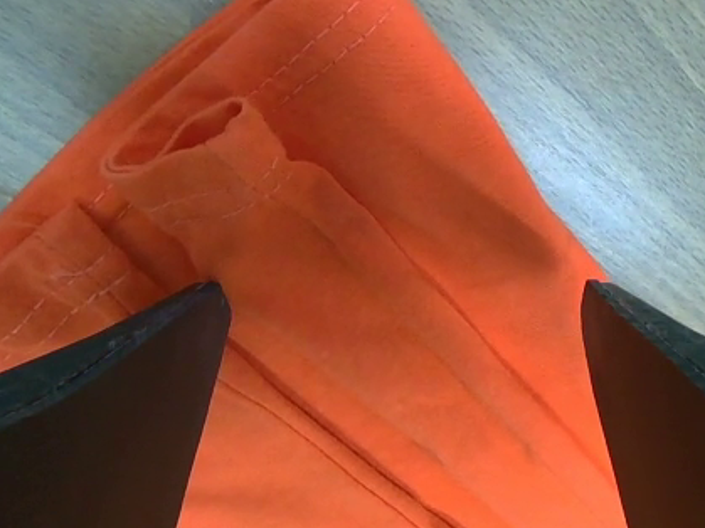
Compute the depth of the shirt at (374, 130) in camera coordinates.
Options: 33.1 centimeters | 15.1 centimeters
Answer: 15.1 centimeters
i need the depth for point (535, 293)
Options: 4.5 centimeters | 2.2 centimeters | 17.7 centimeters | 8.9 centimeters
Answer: 17.7 centimeters
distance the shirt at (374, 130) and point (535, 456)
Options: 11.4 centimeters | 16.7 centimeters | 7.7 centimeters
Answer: 11.4 centimeters
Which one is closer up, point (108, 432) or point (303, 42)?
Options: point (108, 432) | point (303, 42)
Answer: point (108, 432)
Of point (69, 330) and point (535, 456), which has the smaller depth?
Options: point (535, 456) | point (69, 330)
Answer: point (69, 330)
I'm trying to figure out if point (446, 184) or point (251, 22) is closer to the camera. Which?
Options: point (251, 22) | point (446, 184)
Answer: point (251, 22)
